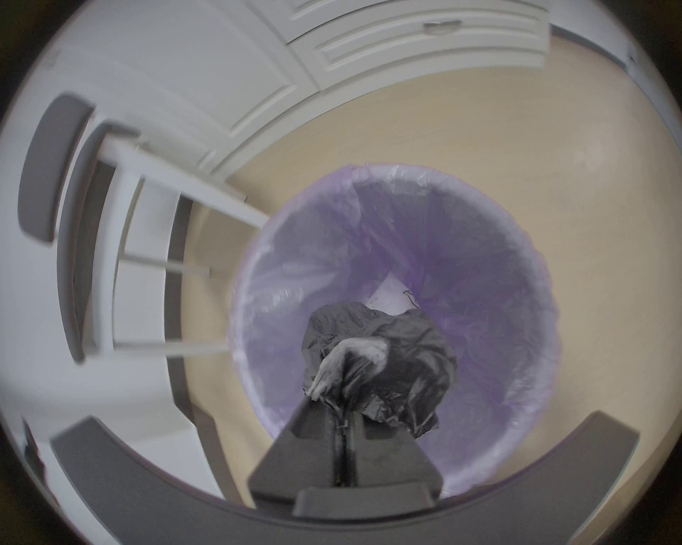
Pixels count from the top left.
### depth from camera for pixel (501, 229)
8.3 cm.

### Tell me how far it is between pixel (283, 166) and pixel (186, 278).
76.4 cm.

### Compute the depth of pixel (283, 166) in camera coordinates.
54.3 cm.

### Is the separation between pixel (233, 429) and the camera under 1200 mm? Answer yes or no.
Yes.

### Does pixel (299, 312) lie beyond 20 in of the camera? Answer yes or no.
No.

